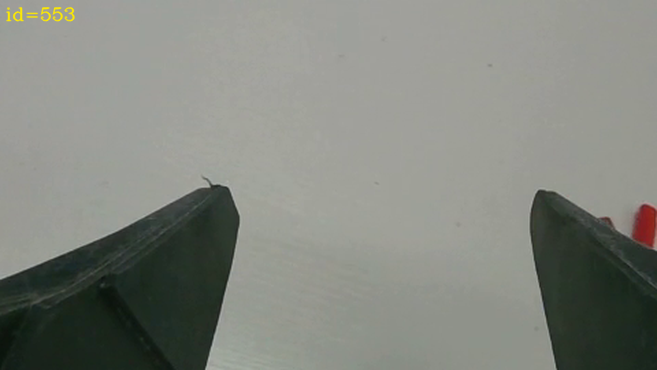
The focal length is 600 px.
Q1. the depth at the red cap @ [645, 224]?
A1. 36.3 centimetres.

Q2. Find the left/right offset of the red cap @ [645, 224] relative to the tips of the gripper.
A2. Right 15.4 centimetres.

